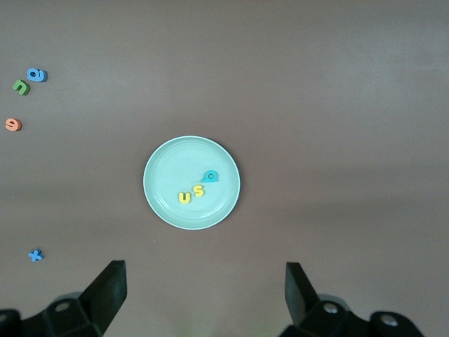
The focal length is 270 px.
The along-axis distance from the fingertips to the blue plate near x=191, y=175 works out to 41.3 cm.
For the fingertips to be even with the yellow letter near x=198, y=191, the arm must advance 41.0 cm.
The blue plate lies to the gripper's left.
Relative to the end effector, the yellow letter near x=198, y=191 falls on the left.
